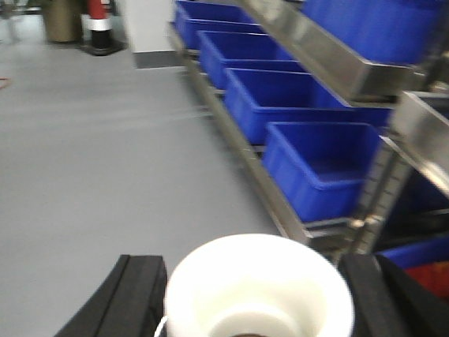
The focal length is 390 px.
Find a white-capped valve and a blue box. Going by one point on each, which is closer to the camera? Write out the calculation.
White-capped valve: at (259, 289), depth ~ 11.7 cm
Blue box: at (330, 161), depth ~ 154.1 cm
Depths: 11.7 < 154.1
Closer to the camera: white-capped valve
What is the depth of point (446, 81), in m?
0.846
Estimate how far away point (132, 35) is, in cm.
245.9
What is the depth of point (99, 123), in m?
2.142
